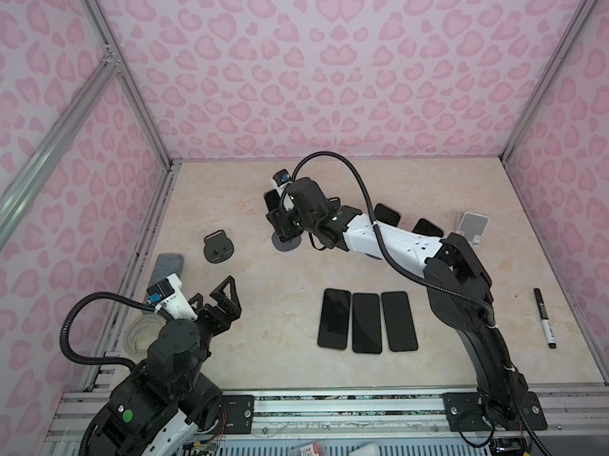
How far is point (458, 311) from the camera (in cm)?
53.4
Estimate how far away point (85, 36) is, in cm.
85.4
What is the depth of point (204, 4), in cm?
87.5
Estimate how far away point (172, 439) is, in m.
0.61
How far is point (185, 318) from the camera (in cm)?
54.3
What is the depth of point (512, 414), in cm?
63.9
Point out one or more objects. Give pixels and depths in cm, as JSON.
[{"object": "front centre white phone", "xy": [401, 333], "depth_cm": 84.8}, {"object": "front left black phone", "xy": [367, 304], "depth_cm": 89.5}, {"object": "front left round stand", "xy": [217, 248], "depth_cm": 96.1}, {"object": "aluminium base rail", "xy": [307, 413], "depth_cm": 76.3}]
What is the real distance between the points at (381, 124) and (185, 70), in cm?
61.7
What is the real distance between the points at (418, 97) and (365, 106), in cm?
16.1
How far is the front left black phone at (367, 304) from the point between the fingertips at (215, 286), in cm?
38.7
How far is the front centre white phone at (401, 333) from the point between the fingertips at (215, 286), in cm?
45.0
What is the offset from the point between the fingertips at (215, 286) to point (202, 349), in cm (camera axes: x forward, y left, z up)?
-13.3, -1.6, -6.9
